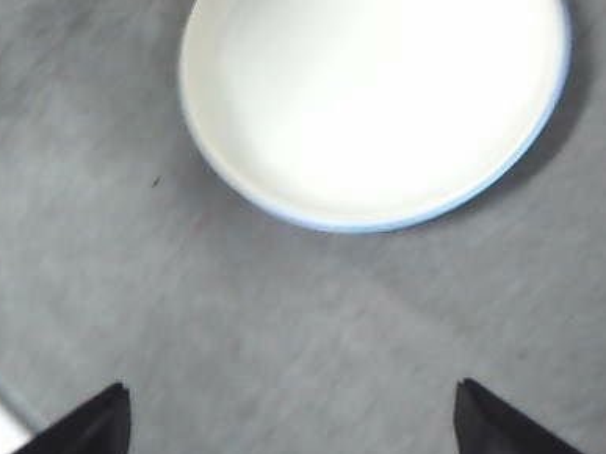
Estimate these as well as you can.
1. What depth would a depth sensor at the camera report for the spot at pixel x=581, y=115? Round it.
It's roughly 36 centimetres from the lens.
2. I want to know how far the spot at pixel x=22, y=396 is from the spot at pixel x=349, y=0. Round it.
The distance is about 30 centimetres.
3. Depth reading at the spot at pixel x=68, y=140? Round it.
Estimated at 46 centimetres.
